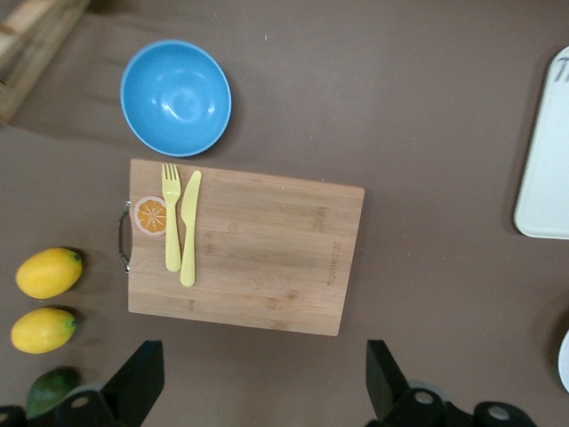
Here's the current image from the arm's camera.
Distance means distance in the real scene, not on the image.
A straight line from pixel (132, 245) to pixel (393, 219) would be 38.4 cm long.
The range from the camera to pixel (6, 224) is 50.3 cm.
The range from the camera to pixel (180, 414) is 58.3 cm.
